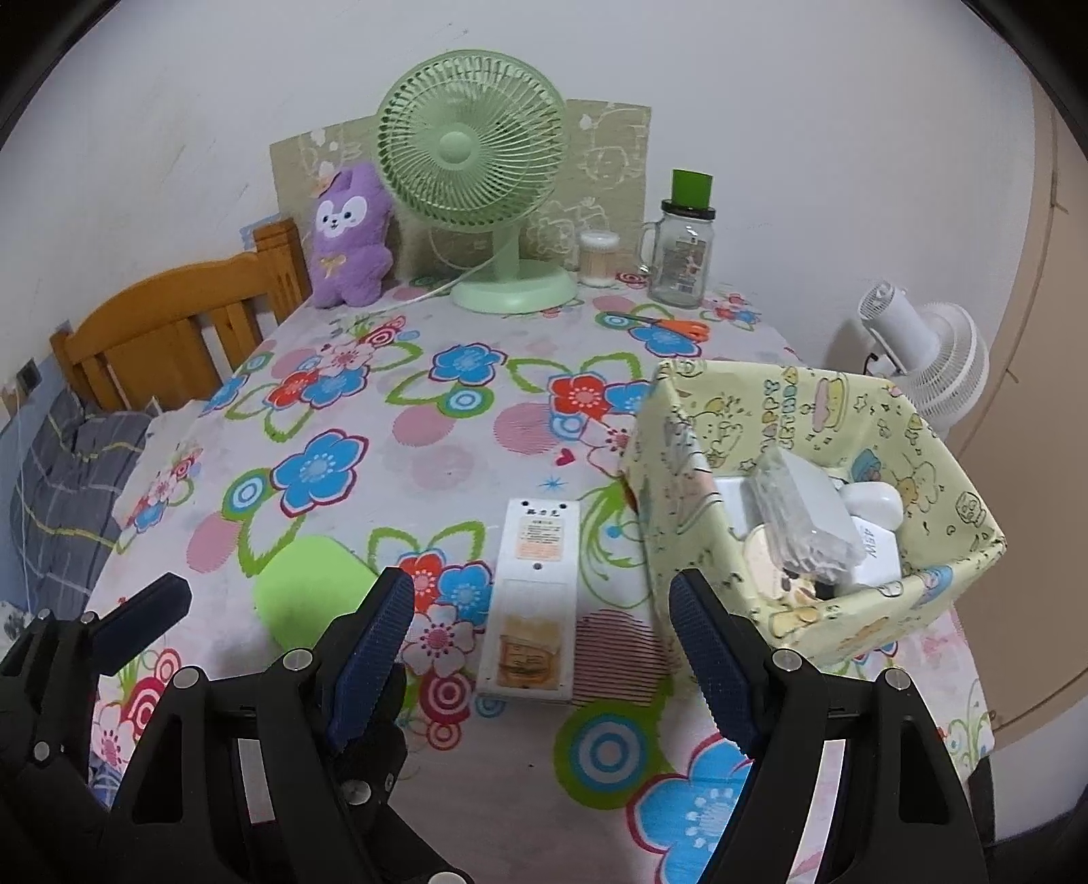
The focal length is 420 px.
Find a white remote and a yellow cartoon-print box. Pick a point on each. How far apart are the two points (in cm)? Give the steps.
White remote: pixel (534, 599), depth: about 20.4 cm
Yellow cartoon-print box: pixel (687, 477), depth: about 16.6 cm
Difference in the image plane: about 8.9 cm
Depth difference = 20.4 - 16.6 = 3.8 cm
Straight-line distance = sqrt(difference in the image plane^2 + depth difference^2) = sqrt(8.9^2 + 3.8^2) = 9.7 cm
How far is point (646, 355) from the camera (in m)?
0.417
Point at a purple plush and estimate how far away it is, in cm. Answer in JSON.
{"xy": [347, 239], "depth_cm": 47.5}
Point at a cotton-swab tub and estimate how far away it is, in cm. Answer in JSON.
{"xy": [599, 259], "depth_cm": 53.3}
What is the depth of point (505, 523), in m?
0.240
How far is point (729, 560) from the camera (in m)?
0.130
